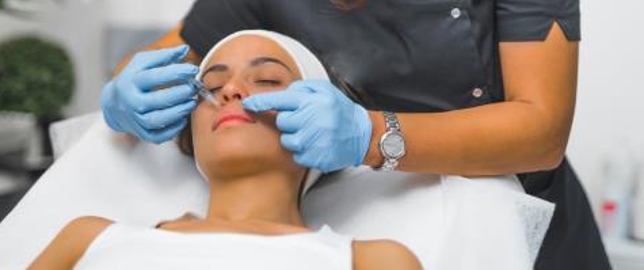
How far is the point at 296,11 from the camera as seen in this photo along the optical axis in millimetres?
1259

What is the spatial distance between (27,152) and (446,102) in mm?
1301

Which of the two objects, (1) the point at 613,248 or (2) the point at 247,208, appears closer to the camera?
(2) the point at 247,208

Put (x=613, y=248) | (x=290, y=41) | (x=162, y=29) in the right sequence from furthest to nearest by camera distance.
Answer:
(x=162, y=29) > (x=613, y=248) > (x=290, y=41)

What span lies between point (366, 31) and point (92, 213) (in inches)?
19.9

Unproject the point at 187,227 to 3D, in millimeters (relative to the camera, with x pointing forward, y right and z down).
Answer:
(1081, -179, 123)

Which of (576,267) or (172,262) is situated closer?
(172,262)

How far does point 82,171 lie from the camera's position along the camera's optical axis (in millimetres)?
1288

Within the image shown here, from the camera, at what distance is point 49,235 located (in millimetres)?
1212

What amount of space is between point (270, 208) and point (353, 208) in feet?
0.59

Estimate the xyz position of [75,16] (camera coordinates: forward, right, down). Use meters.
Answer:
(2.65, -0.81, -0.39)

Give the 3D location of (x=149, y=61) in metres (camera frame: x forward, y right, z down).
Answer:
(1.18, -0.25, -0.11)

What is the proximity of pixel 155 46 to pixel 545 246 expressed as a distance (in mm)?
716

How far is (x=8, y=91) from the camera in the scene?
2042 mm

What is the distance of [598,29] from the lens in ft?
7.12

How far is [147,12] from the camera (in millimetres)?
2660

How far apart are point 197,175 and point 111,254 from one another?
35 centimetres

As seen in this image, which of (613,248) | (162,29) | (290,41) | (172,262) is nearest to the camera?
(172,262)

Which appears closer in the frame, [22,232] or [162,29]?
[22,232]

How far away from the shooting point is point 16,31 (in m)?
2.44

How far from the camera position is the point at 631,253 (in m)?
2.07

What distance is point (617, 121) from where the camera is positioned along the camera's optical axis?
7.30ft

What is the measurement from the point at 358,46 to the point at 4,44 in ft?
4.07
